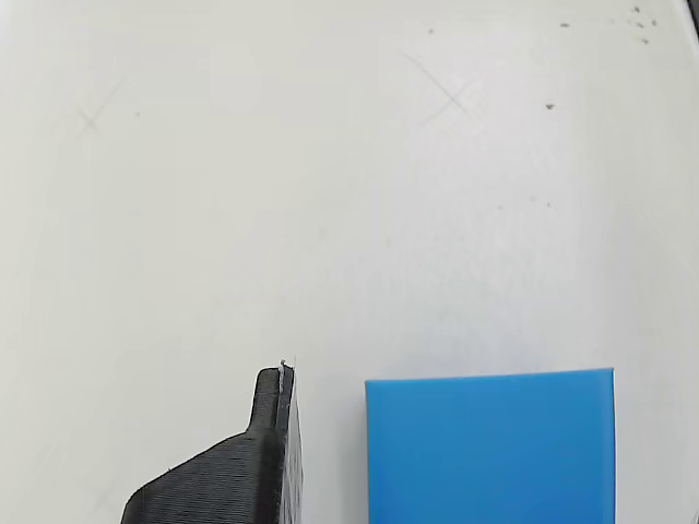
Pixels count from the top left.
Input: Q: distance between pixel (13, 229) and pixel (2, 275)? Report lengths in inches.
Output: 0.6 inches
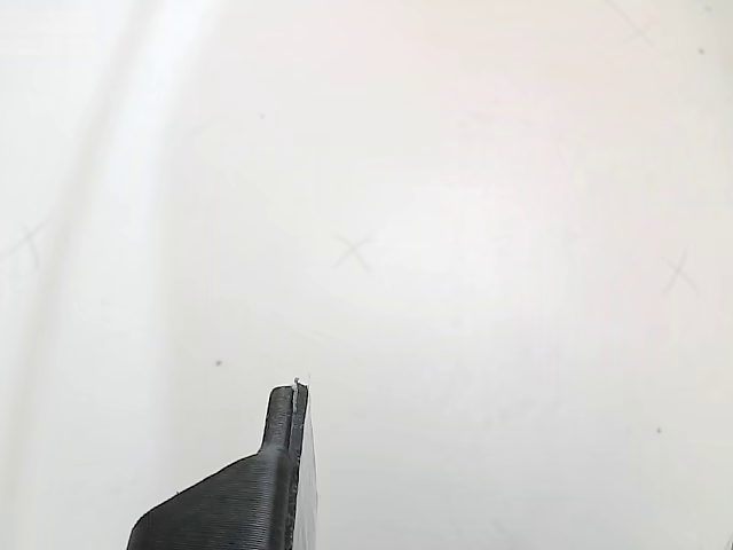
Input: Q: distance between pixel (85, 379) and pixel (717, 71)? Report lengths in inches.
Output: 10.5 inches
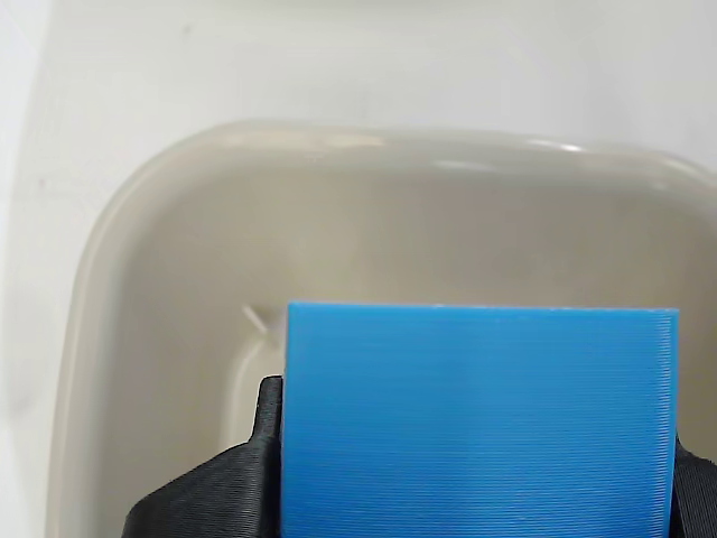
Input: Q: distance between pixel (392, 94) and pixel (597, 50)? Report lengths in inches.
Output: 3.6 inches
